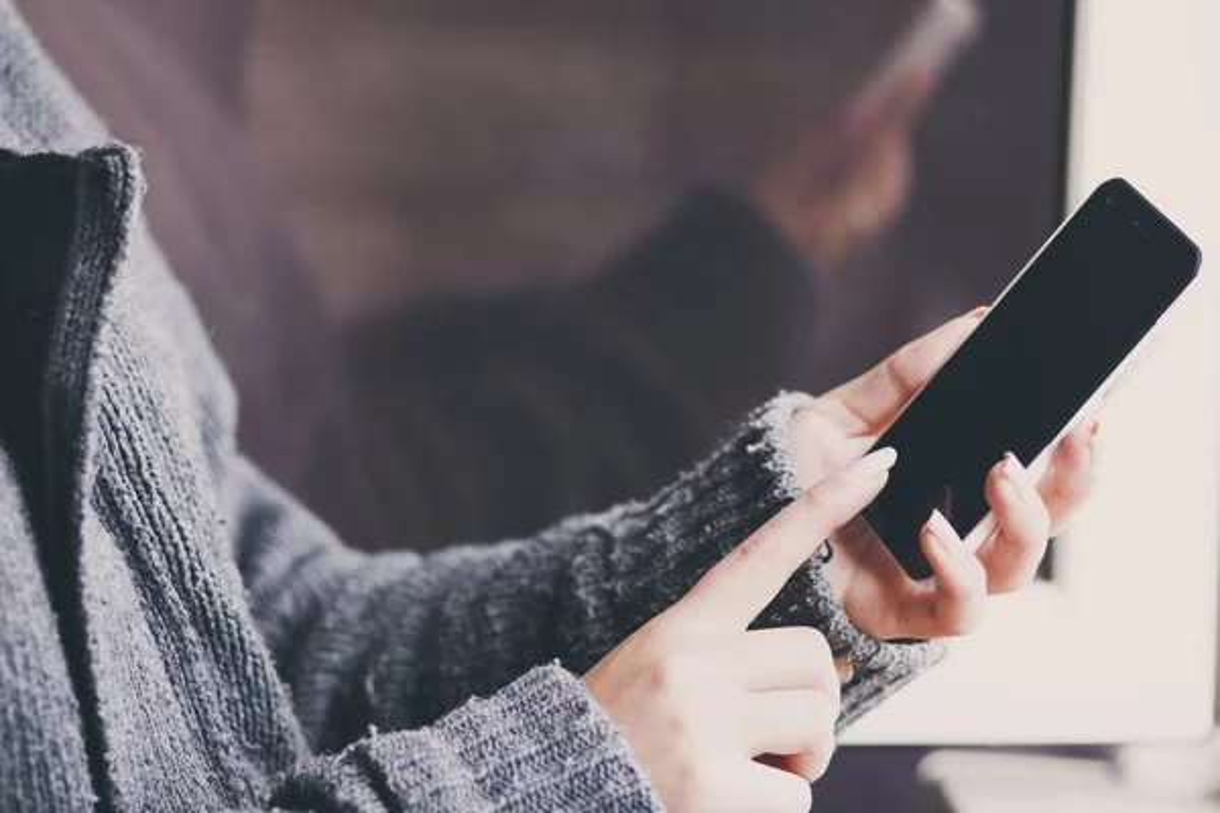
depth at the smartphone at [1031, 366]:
53.1cm
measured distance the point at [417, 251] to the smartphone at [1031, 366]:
27.1cm
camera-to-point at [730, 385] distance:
70.4cm
